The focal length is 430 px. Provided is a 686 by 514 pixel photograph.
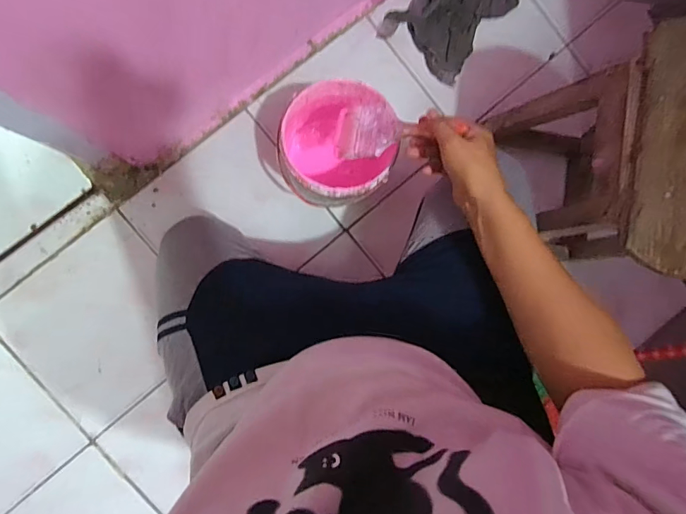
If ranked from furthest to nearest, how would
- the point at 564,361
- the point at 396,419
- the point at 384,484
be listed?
the point at 564,361 > the point at 396,419 > the point at 384,484

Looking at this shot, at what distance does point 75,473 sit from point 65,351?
219 mm

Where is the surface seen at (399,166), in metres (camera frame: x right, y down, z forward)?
(0.107, -0.171, 0.814)

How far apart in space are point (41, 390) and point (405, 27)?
3.192 ft

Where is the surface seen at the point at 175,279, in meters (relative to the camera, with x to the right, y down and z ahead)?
(-0.249, 0.034, 0.643)

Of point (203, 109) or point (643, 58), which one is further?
point (203, 109)

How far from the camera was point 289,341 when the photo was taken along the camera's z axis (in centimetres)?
57.6

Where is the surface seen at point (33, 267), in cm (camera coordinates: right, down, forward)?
(-55.9, 1.9, 78.2)

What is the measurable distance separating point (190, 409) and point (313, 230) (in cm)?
40.1

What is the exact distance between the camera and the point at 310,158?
842mm

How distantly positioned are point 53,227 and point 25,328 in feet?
0.632

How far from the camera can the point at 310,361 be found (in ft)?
1.471

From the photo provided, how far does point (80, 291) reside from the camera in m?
0.799

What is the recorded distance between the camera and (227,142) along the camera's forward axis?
0.820m

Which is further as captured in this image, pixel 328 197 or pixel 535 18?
pixel 535 18

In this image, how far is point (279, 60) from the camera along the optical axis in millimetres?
804

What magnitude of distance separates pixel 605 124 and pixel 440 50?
43.6 centimetres

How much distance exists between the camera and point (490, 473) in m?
0.269

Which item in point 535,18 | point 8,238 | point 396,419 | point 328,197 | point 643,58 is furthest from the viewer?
point 535,18

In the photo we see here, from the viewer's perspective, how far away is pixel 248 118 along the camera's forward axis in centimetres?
82.0

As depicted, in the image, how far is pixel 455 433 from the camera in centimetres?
34.3

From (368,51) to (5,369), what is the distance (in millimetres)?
906

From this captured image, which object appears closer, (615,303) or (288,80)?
(288,80)
